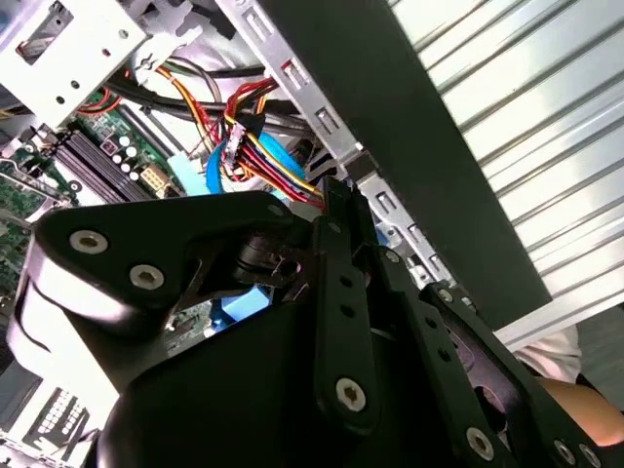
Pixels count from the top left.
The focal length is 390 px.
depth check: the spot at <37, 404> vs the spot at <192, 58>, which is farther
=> The spot at <37, 404>.
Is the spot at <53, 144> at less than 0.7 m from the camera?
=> Yes.
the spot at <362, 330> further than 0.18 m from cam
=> No.
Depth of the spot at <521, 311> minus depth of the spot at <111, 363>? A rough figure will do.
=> 0.14 m.
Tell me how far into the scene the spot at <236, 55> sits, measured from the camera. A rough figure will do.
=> 0.30 m.
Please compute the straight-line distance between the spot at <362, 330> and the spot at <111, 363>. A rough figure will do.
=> 0.05 m.
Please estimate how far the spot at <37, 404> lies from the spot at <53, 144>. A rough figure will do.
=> 0.25 m.
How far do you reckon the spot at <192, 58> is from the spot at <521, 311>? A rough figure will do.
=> 0.29 m.
